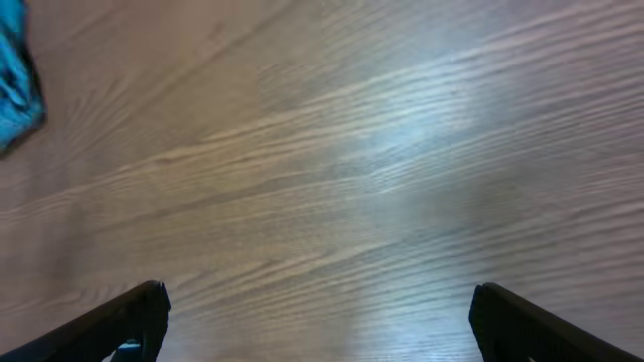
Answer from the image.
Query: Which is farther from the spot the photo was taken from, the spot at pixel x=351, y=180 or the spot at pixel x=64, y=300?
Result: the spot at pixel x=64, y=300
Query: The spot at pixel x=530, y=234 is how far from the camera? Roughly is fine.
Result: 29 cm
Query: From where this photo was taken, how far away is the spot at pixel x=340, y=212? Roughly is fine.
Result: 35 cm
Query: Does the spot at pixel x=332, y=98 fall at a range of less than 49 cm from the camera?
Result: yes
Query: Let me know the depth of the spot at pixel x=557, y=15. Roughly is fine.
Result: 27 cm
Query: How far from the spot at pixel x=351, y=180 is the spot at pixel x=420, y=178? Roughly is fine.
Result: 7 cm
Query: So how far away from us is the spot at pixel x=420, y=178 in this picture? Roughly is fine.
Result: 32 cm
